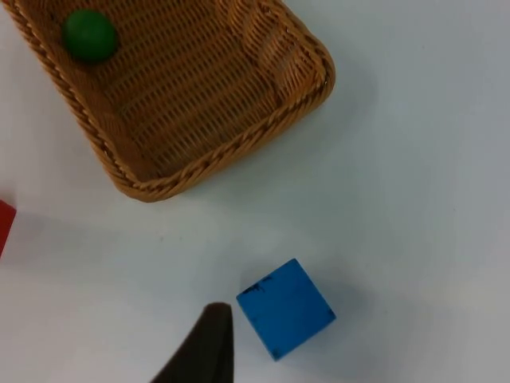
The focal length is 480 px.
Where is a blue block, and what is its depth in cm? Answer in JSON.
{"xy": [284, 306], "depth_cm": 32.7}
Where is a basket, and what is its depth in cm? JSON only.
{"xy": [208, 77], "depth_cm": 43.4}
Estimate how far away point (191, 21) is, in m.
0.45
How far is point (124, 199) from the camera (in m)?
0.41
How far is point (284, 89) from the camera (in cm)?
42.2
